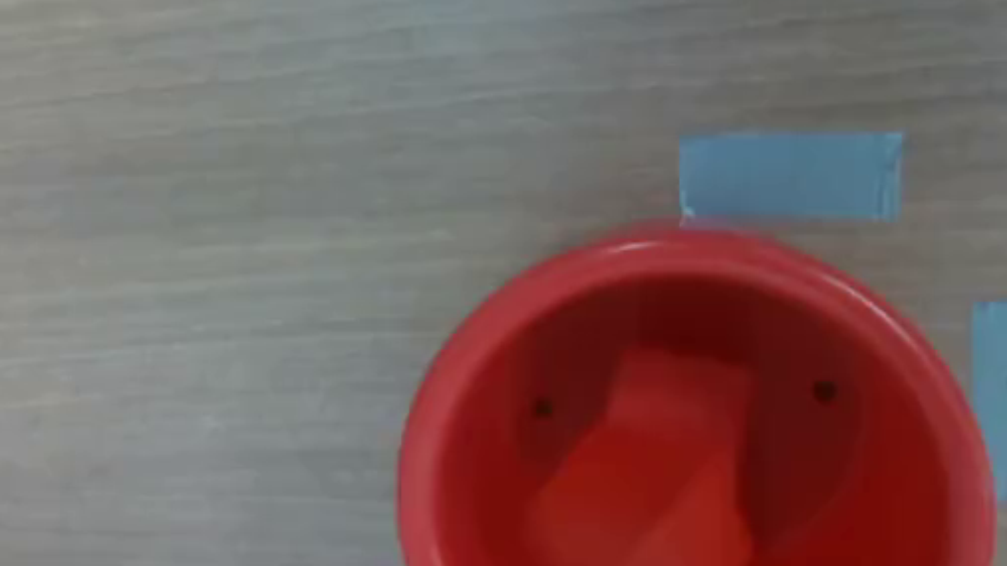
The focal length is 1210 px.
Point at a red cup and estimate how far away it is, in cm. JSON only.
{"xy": [861, 493], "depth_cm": 24.8}
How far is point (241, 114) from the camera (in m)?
0.28
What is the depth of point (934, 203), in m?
0.25
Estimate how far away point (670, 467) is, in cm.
26.2
